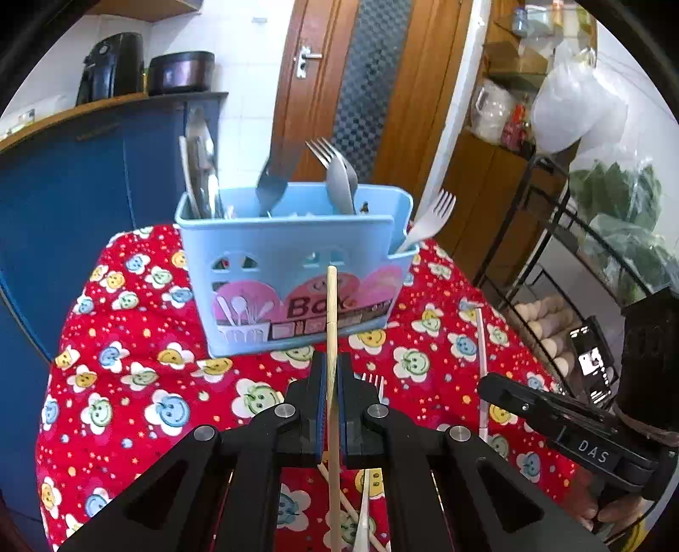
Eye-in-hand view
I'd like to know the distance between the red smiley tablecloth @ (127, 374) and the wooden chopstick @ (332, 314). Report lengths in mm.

213 millimetres

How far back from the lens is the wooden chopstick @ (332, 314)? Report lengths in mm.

131 millimetres

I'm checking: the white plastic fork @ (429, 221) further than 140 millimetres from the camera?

Yes

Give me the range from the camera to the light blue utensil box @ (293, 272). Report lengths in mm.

176 millimetres

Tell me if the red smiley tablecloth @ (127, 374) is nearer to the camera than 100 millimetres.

No

